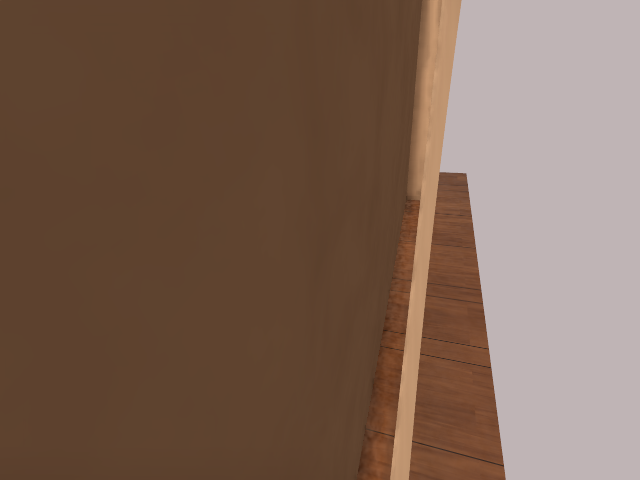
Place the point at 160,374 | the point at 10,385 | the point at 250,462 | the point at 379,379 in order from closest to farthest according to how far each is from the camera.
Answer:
the point at 10,385 → the point at 160,374 → the point at 250,462 → the point at 379,379

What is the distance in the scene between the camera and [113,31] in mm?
157

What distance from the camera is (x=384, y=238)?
160.8cm

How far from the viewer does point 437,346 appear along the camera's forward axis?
2.058m

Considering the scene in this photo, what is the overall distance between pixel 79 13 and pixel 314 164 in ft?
1.106

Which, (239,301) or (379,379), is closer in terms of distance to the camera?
(239,301)

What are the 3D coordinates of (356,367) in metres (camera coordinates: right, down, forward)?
(0.125, 0.437, 1.116)

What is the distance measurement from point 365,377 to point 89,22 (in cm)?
149.7

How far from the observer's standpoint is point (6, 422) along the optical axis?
0.429 feet

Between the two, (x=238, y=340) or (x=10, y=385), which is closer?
(x=10, y=385)

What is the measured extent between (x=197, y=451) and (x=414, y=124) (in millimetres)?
3258

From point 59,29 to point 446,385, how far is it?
2.111m

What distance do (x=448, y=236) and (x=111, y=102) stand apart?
308.7 cm

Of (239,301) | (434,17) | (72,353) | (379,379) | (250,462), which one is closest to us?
(72,353)

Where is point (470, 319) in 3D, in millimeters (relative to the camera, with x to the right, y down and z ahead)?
(1019, 538, 2204)

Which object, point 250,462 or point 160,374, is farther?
point 250,462

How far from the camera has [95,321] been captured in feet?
0.536

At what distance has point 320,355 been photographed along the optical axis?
0.614m

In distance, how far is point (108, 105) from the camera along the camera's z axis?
0.158 meters

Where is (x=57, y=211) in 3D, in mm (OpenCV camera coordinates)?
(-113, -12, 141)

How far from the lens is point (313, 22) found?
1.323ft

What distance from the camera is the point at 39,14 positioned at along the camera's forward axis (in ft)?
0.416

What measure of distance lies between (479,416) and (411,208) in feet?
6.973
